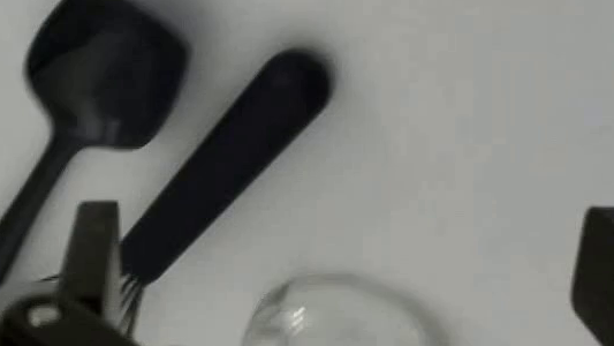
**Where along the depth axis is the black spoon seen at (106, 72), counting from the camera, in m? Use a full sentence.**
From where the picture was taken, the black spoon seen at (106, 72) is about 0.275 m away.

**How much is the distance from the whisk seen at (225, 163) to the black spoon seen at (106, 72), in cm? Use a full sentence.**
A straight line from the whisk seen at (225, 163) to the black spoon seen at (106, 72) would be 5.4 cm long.

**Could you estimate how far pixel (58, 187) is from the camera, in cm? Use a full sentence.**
From the viewpoint of this photo, pixel (58, 187) is 35.2 cm away.

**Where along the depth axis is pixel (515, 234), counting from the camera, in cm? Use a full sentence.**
Pixel (515, 234) lies at roughly 31.9 cm from the camera.

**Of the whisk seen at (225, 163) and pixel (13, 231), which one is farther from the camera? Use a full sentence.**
Of pixel (13, 231) and the whisk seen at (225, 163), the camera is farther from pixel (13, 231).

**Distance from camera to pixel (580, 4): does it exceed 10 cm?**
Yes.

